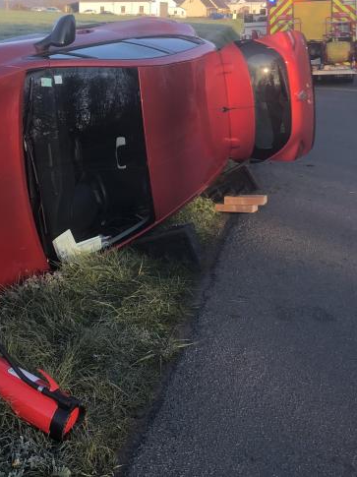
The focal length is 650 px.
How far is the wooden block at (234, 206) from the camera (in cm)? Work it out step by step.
Endpoints: (215, 204), (259, 208)
Actual span ≈ 40.9 cm
Span in the image = √((259 - 215)² + (208 - 204)²) = 44 px
Depth = focal length · actual span / span in the image = 650 · 40.9 / 44 = 604.2 cm
